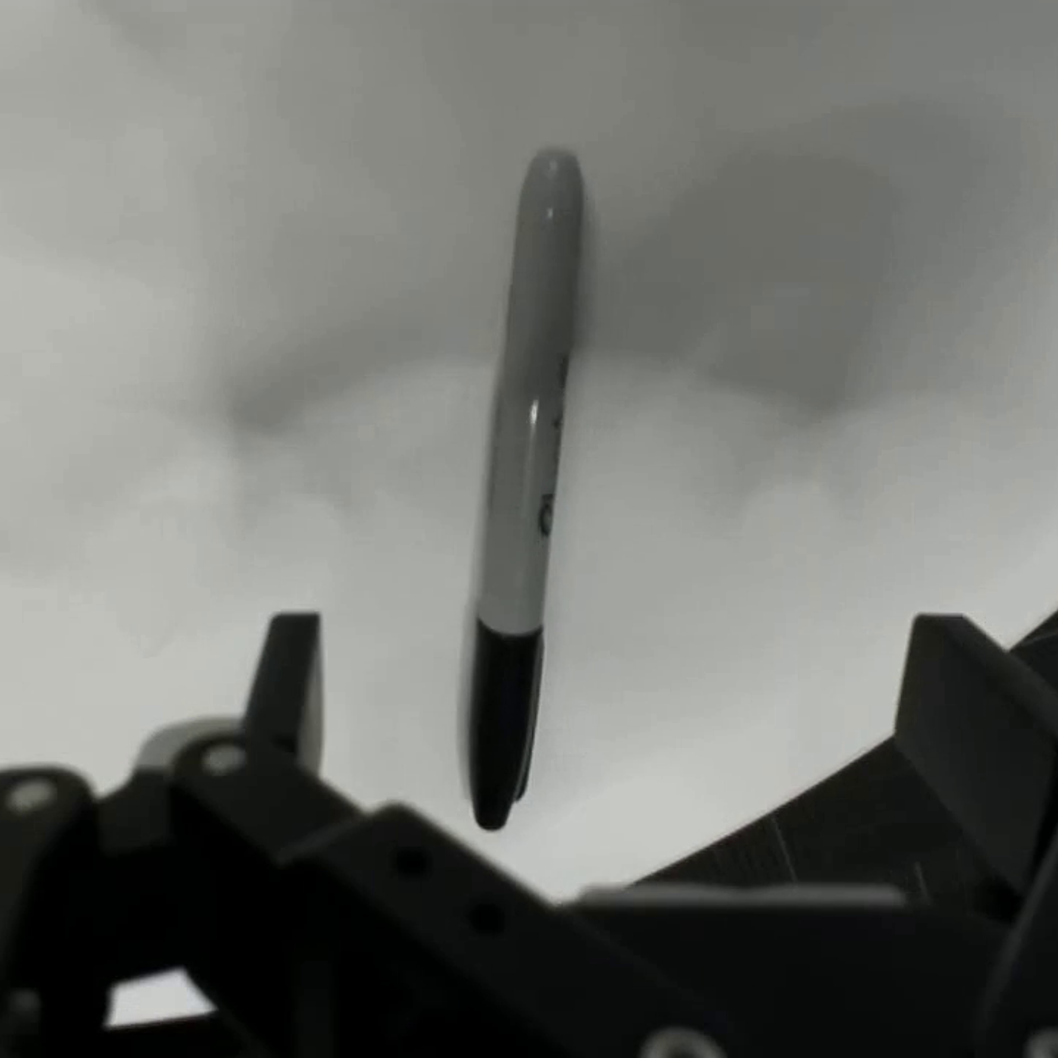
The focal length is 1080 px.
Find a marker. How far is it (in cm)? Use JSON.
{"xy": [545, 274], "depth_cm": 18.5}
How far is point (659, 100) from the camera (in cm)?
17.5
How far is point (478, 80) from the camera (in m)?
0.173
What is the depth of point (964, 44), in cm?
17.3
